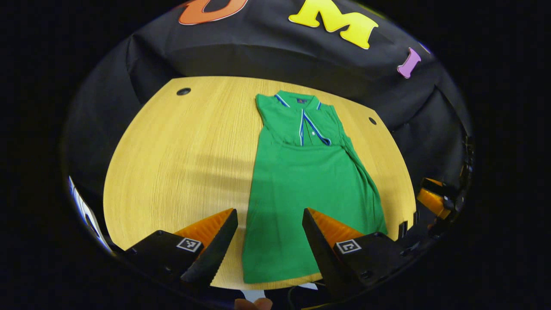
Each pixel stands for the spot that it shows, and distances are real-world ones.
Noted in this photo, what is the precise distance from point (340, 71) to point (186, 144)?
0.62 metres

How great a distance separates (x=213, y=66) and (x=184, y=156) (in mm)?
427

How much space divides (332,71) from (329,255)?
0.63m

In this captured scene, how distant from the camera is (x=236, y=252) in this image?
164mm

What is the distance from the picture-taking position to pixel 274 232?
0.635 ft

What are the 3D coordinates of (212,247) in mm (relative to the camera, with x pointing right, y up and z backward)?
(-43, -72, -70)

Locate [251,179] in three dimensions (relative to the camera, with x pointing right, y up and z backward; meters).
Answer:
(-0.041, -0.045, -0.240)

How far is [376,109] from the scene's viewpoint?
555mm

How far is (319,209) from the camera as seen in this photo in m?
0.23

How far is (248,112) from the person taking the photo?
0.34m

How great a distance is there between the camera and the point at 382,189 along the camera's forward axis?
29.6 centimetres

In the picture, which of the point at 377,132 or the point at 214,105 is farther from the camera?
the point at 377,132

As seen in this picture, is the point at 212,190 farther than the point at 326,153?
No

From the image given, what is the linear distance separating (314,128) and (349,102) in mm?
398

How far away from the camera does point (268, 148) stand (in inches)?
10.85

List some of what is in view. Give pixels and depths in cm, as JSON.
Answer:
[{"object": "green shirt", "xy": [310, 189], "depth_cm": 24.8}, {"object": "wooden bench", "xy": [181, 163], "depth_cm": 22.2}]

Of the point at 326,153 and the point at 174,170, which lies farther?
the point at 326,153

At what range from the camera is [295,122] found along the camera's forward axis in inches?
13.28
